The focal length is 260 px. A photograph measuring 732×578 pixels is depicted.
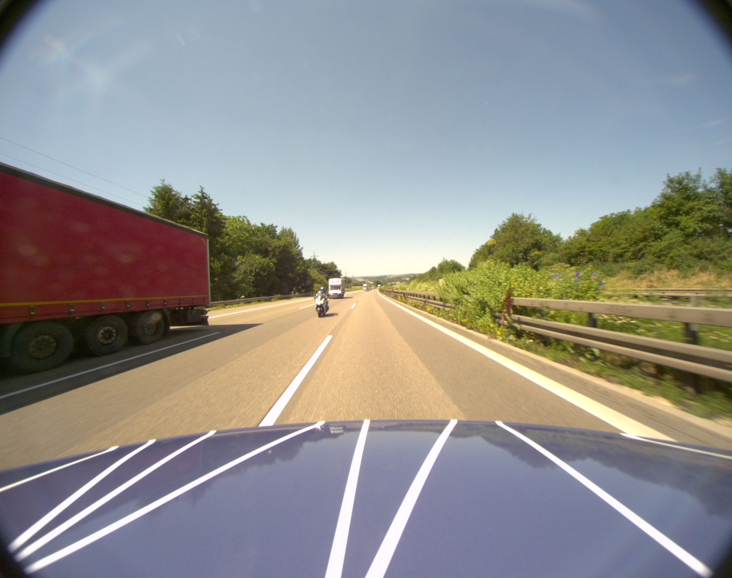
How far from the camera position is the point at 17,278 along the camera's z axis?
4.87 meters

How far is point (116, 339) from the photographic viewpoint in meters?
6.96

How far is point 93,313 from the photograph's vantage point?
20.3 feet

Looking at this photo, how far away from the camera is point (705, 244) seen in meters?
22.0

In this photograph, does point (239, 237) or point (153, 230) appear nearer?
point (153, 230)

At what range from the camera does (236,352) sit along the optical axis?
701 centimetres

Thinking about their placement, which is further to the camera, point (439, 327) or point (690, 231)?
point (690, 231)

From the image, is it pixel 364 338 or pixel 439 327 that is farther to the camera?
pixel 439 327

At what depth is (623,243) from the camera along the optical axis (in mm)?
29994

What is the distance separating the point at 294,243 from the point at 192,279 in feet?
215

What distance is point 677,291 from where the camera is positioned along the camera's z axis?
852 cm

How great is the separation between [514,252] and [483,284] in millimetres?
56650

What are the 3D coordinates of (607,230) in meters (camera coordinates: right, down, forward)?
(30.91, -7.96, 33.15)

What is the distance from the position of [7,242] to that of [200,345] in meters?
4.51

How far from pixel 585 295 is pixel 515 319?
2.30 meters

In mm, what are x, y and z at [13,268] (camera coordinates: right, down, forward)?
(-6638, -436, 4818)

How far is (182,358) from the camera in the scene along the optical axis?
6.62 m

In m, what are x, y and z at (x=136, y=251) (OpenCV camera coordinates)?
(-6.67, -1.17, 7.42)

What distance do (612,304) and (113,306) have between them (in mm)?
12532

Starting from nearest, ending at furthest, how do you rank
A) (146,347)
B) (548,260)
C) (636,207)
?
(146,347) → (548,260) → (636,207)

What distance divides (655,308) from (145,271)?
1241cm

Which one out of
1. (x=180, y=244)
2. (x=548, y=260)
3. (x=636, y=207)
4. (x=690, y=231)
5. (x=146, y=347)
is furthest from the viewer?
(x=636, y=207)

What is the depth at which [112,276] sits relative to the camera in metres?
6.69
